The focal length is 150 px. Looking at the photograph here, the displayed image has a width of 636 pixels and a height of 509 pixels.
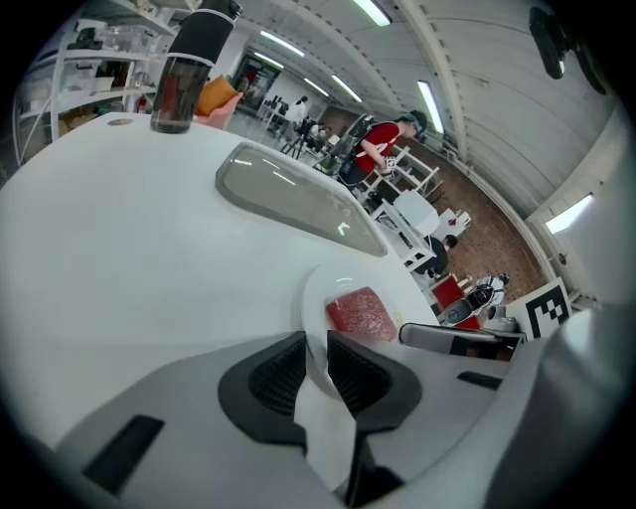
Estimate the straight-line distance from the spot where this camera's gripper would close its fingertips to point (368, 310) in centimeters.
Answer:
5.5

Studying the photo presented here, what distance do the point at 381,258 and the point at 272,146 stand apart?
4.004 m

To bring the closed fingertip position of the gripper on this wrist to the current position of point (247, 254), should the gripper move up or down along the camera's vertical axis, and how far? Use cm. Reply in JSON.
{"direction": "up", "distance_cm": 5.4}

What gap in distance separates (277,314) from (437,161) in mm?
4646

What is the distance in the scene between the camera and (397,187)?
134.26 inches

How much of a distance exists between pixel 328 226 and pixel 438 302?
3.291 meters

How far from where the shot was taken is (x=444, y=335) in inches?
4.39

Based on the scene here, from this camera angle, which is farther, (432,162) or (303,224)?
(432,162)

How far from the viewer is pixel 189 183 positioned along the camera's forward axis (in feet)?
0.439

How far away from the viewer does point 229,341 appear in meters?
0.082

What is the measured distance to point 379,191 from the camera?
10.869ft

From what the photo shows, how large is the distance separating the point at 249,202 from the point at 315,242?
9.8 cm

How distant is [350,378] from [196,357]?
9.1 cm

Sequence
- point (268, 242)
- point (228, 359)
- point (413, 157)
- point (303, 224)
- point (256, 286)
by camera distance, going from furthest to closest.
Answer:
point (413, 157)
point (303, 224)
point (268, 242)
point (256, 286)
point (228, 359)

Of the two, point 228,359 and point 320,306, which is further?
point 320,306

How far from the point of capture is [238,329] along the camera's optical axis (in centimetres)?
9.0

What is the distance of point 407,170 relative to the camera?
309.4 centimetres

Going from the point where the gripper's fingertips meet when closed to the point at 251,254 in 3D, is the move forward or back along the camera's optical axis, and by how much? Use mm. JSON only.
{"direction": "forward", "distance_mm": 24}

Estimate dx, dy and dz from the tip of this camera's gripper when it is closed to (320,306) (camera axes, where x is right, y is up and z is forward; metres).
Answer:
(-0.004, 0.007, 0.024)

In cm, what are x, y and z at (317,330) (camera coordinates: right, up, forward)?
(0.1, -6.7, 12.6)

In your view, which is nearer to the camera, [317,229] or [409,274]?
[317,229]

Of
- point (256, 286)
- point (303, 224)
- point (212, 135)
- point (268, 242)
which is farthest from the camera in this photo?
point (212, 135)

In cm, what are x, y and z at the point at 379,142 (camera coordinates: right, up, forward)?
(50.2, 90.6, 98.8)

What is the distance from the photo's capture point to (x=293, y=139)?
2311mm

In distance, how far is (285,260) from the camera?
153 mm

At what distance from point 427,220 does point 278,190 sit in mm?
1403

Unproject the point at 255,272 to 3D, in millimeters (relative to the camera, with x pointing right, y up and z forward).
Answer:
(-52, -15, 125)
